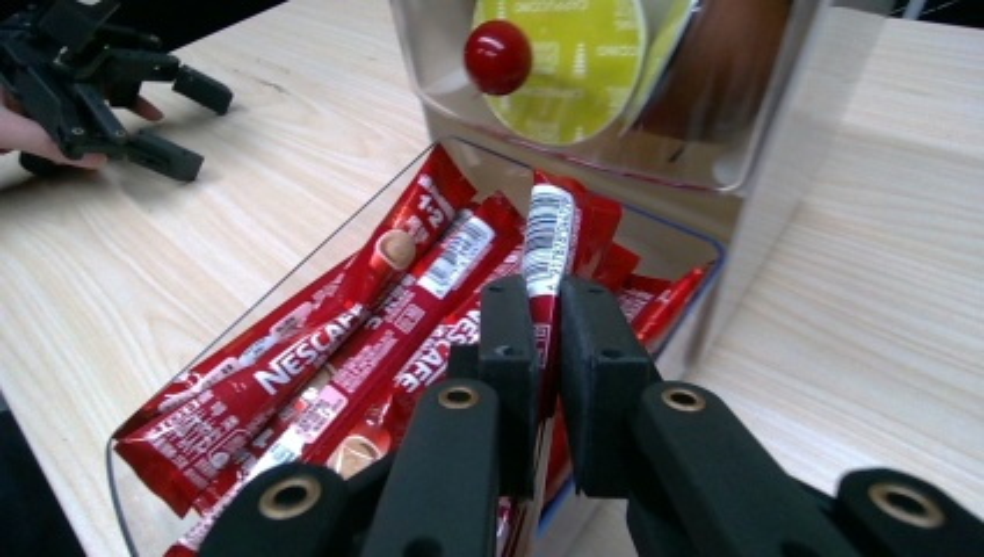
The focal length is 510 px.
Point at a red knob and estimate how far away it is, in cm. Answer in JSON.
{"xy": [497, 56], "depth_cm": 11.9}
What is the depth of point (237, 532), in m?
0.049
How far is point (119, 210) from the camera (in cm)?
34.1
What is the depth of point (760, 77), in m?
0.110
